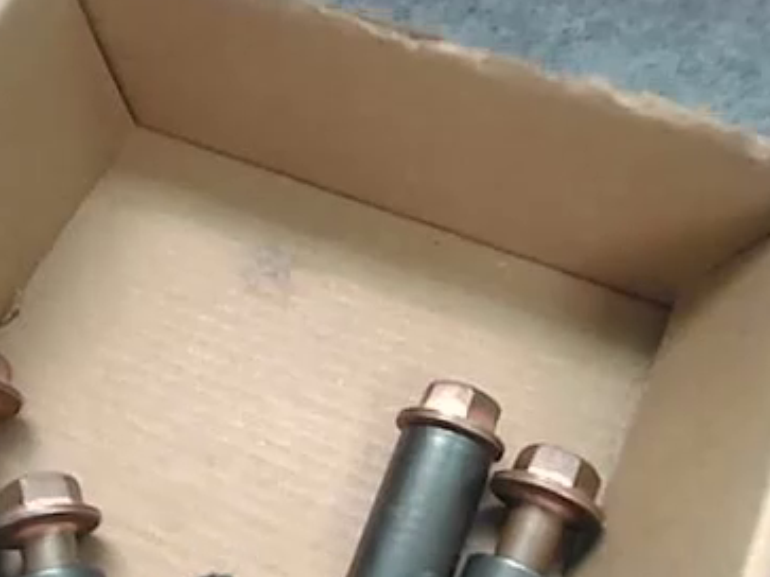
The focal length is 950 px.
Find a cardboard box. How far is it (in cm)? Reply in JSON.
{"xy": [236, 208], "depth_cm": 21.3}
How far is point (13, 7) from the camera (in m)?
0.175
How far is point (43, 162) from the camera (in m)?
0.198
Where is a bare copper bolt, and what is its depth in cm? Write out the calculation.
Location: (43, 516)
Edges: (7, 484), (78, 554)
Size in pixels = sqrt((78 - 7)^2 + (554 - 484)^2) = 100 px
Actual size ≈ 1.8 cm
Distance = focal length * actual size / size in pixels = 950 * 1.8 / 100 = 17.1 cm
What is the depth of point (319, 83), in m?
0.180
